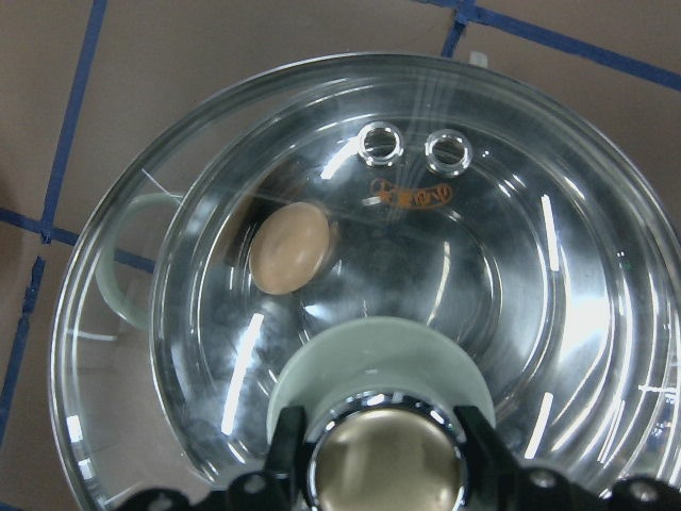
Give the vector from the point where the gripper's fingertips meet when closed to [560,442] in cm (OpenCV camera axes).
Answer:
(7.9, 2.0, 4.5)

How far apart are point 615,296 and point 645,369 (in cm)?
2.9

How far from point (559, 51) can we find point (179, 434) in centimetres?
32.6

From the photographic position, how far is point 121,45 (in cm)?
35.0

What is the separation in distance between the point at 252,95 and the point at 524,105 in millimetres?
95

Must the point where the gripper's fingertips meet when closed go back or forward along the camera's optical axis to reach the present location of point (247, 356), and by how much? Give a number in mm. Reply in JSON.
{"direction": "forward", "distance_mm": 77}

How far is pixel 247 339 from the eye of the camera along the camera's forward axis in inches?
9.34

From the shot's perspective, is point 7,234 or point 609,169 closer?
point 609,169

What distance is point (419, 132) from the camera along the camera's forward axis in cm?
18.9

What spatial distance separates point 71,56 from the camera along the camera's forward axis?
0.354 metres

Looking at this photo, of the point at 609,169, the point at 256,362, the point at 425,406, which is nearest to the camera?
the point at 425,406

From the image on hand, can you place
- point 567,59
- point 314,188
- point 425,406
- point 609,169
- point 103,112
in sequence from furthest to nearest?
1. point 103,112
2. point 567,59
3. point 314,188
4. point 609,169
5. point 425,406

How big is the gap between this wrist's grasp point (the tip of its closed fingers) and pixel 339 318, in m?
0.096

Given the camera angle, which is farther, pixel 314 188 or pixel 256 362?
pixel 256 362

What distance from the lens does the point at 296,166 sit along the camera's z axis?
0.653ft

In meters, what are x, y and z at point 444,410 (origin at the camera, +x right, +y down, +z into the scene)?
(0.026, 0.040, 0.127)

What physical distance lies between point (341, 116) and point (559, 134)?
0.078 m

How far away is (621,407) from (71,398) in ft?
0.682

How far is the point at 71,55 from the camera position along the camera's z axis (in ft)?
1.160

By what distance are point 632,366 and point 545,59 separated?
0.749 feet

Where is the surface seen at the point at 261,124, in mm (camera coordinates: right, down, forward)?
(-30, -49, 183)

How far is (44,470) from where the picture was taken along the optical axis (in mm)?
399

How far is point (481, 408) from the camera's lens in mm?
145

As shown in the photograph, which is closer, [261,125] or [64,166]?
[261,125]

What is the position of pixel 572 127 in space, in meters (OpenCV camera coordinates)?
(0.079, -0.044, 0.169)

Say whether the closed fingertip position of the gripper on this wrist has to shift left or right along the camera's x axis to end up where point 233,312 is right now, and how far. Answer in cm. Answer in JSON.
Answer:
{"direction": "left", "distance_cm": 6.2}

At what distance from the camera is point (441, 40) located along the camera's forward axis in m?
0.335
